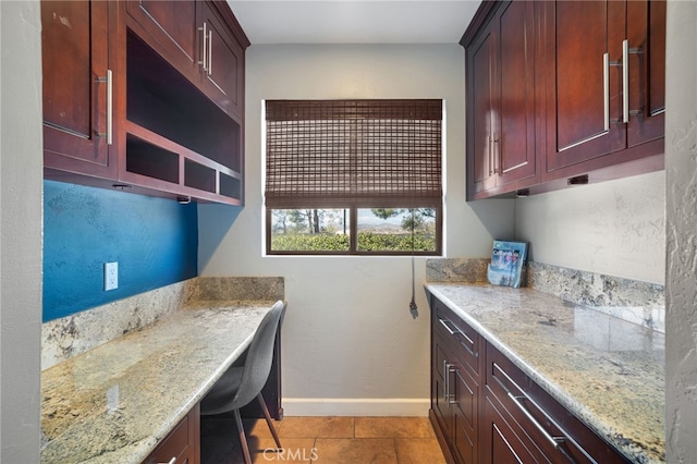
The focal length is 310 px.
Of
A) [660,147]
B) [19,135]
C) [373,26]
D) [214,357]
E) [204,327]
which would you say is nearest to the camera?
[19,135]

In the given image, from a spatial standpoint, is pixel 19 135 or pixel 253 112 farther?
pixel 253 112

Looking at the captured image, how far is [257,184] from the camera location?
219 centimetres

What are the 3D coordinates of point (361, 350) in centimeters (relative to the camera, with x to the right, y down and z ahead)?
(9, 82, 219)

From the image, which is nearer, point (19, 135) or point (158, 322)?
point (19, 135)

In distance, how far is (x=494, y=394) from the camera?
46.1 inches

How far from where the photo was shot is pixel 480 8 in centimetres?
180

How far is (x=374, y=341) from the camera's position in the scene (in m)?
2.19

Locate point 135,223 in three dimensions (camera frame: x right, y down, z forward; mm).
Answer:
(-1064, -41, 1566)

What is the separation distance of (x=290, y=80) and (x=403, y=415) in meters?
2.46

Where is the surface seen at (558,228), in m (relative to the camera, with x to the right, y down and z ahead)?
(1.19, -0.02, 1.78)

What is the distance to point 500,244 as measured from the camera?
2131mm

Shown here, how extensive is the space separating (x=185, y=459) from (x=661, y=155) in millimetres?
1575

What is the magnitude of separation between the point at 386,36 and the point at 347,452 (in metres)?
2.60

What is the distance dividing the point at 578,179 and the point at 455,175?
991 millimetres

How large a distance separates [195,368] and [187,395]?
7.4 inches

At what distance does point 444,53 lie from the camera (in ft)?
7.15

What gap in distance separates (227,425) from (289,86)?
2.31 metres

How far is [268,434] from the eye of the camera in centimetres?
197

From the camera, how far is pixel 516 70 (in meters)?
1.51

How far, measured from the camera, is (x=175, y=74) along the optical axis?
1.38 m

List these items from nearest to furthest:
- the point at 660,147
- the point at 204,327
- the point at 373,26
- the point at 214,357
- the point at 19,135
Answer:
the point at 19,135 < the point at 660,147 < the point at 214,357 < the point at 204,327 < the point at 373,26

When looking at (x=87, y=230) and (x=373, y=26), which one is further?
(x=373, y=26)
